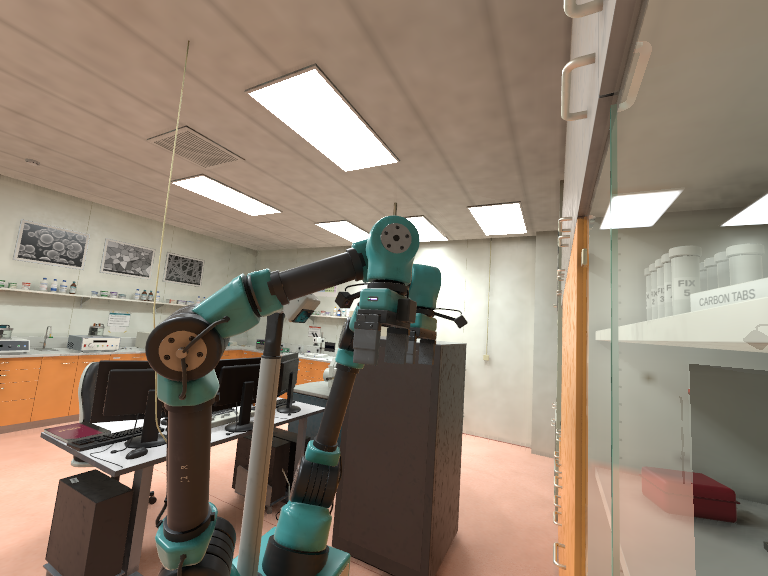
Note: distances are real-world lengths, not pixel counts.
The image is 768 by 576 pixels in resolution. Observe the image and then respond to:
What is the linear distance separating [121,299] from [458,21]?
18.602 ft

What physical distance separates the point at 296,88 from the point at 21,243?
15.146ft

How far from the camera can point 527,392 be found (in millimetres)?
4649

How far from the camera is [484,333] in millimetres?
5023

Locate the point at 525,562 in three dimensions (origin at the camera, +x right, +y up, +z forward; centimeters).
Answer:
(95.5, -185.3, 223.5)

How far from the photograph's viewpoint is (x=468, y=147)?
2692 millimetres

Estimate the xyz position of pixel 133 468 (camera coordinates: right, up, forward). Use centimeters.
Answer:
(-122.5, -88.3, 161.9)

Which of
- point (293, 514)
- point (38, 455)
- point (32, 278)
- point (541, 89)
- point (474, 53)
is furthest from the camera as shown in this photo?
point (32, 278)

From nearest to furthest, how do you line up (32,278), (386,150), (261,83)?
(261,83)
(386,150)
(32,278)

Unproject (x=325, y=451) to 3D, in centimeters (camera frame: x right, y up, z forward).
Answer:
(-18.1, -50.5, 102.2)

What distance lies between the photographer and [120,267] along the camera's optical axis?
16.979ft

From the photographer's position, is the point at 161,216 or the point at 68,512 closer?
the point at 68,512

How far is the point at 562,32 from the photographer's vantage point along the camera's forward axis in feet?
5.322

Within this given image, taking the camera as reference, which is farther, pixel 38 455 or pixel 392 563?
pixel 38 455

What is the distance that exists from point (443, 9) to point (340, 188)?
2.295 meters

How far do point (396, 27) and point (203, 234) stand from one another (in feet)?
19.378

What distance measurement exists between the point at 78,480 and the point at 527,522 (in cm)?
316.0

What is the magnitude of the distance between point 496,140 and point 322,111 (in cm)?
133.0

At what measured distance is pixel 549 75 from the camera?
1893mm

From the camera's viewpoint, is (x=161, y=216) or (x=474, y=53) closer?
(x=474, y=53)

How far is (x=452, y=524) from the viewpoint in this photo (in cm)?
235.7

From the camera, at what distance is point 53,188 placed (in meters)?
4.422

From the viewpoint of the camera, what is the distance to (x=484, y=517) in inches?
108.07
